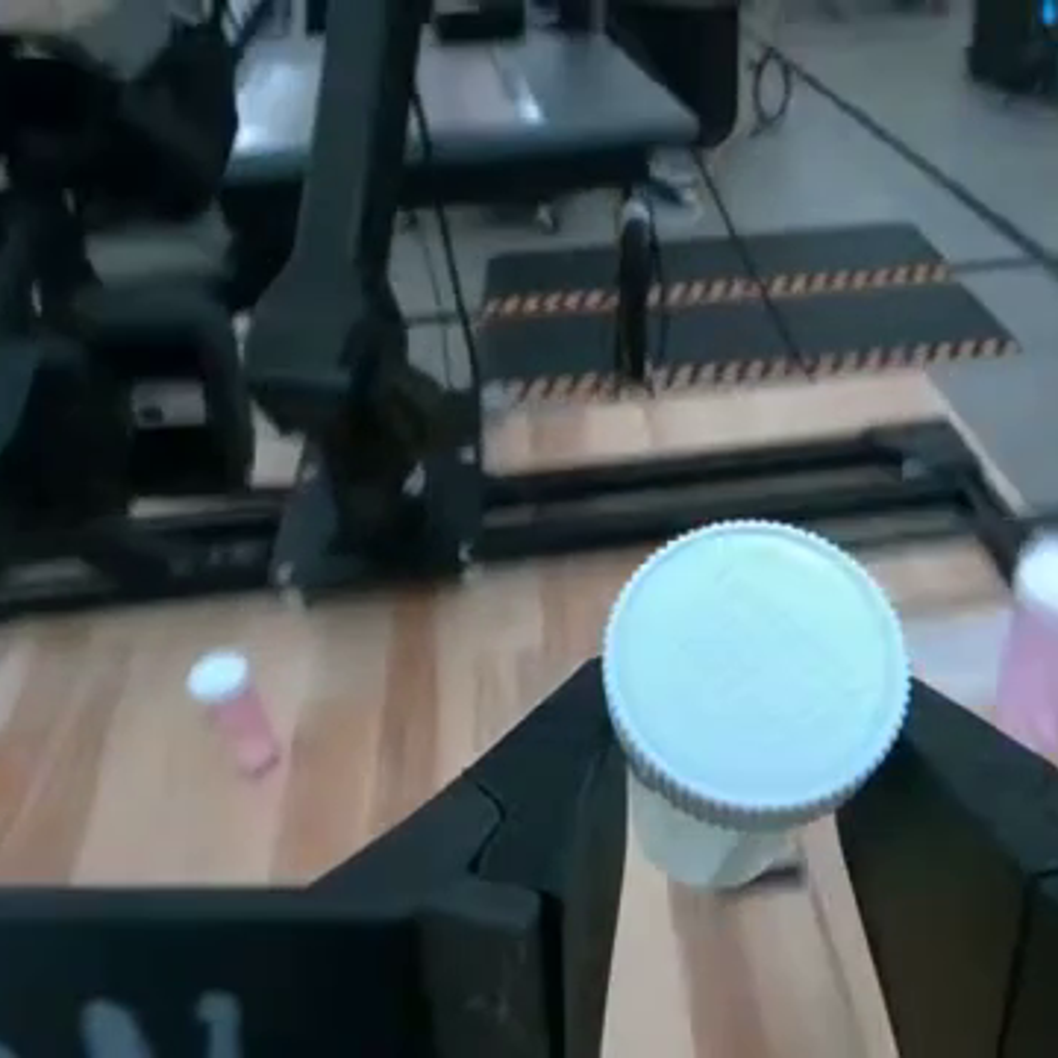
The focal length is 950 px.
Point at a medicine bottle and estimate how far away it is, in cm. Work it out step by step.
Pixel: (753, 674)
Endpoints: (719, 523), (793, 832)
Apparent size = √((793 - 719)² + (832 - 523)²) = 318 px
Physical size ≈ 2.8 cm
Depth = focal length · physical size / apparent size = 950 · 2.8 / 318 = 8.4 cm
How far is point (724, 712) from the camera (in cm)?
8.3
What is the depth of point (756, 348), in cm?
259.0
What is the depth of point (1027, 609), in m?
0.246
